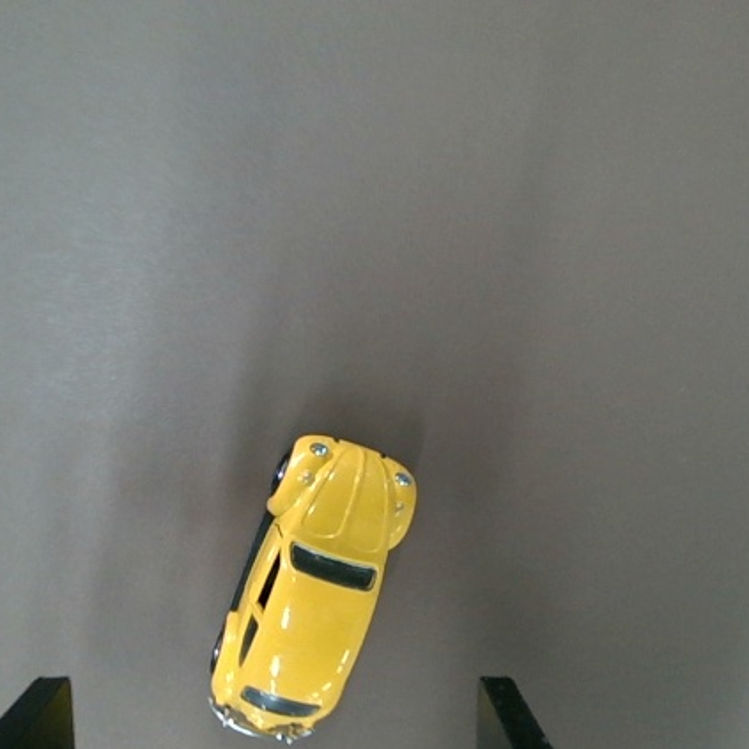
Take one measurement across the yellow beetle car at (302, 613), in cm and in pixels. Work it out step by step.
Physical span ≈ 10.6 cm
Opposite edges: (260, 734), (360, 447)
Span in the image = √((360 − 260)² + (734 − 447)²) = 304 px
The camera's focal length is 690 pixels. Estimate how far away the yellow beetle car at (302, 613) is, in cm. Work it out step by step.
Distance from the camera = focal length × physical span ÷ span in the image = 690 × 10.6 ÷ 304 = 24.1 cm
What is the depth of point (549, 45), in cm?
23.9
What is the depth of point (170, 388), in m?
0.237
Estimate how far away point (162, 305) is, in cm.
23.3
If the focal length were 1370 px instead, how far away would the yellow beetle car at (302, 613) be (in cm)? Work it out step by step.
Distance from the camera = focal length × physical span ÷ span in the image = 1370 × 10.6 ÷ 304 = 47.8 cm
